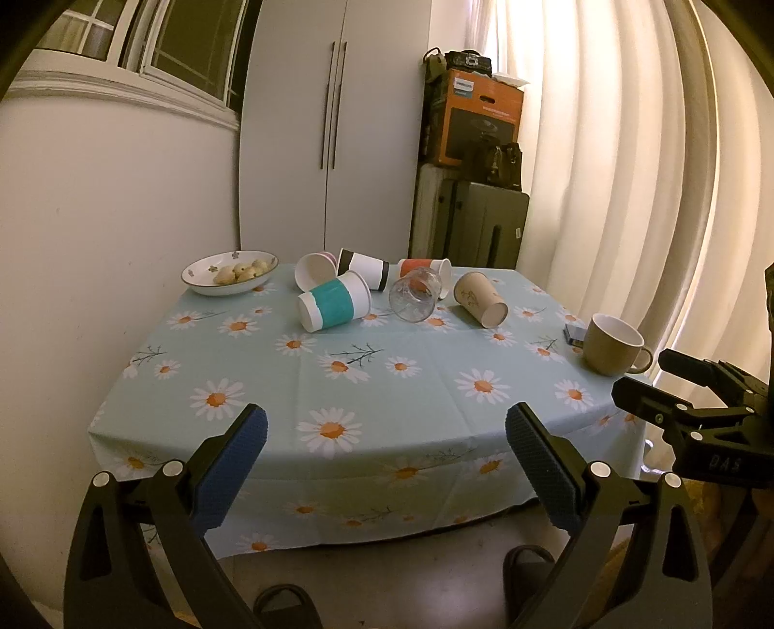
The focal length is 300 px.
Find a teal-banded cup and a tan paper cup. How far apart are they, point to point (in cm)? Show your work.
Teal-banded cup: at (342, 300), depth ≈ 40.0 cm
Tan paper cup: at (474, 291), depth ≈ 47.1 cm
Difference in the image plane ≈ 20.2 cm
Depth difference = 47.1 − 40.0 = 7.1 cm
Total distance = √(difference in the image plane² + depth difference²) = √(20.2² + 7.1²) = 21.4 cm
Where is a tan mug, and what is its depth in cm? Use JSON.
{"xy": [614, 346], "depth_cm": 33.2}
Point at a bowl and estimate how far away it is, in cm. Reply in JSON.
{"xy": [200, 274], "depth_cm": 52.8}
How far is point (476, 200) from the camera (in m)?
1.176
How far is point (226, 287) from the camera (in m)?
0.456
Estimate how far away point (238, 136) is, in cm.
128.0
